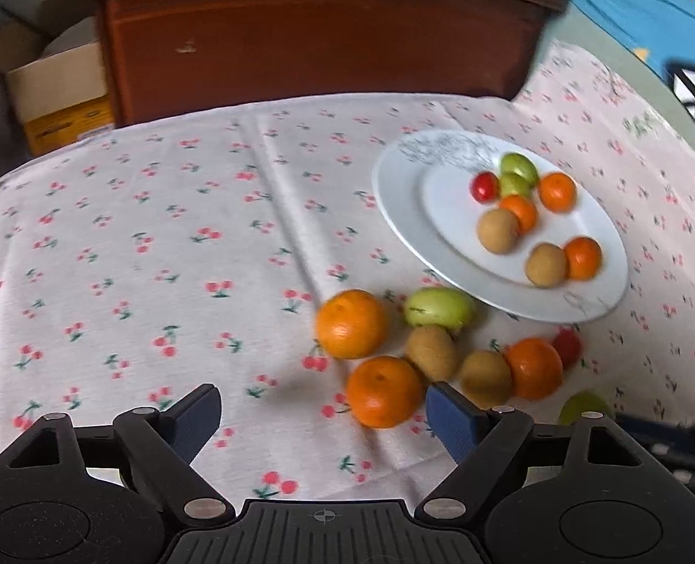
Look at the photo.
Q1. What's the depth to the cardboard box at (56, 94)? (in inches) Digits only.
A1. 13.5

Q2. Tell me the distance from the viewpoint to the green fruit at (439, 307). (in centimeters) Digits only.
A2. 20.1

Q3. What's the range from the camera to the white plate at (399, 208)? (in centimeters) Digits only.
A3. 26.1

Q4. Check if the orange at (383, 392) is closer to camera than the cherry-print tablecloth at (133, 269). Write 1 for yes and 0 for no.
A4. 1

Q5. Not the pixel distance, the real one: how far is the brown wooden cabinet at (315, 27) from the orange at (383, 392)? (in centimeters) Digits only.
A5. 30.6

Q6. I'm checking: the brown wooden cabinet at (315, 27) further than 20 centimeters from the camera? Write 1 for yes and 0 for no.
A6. 1

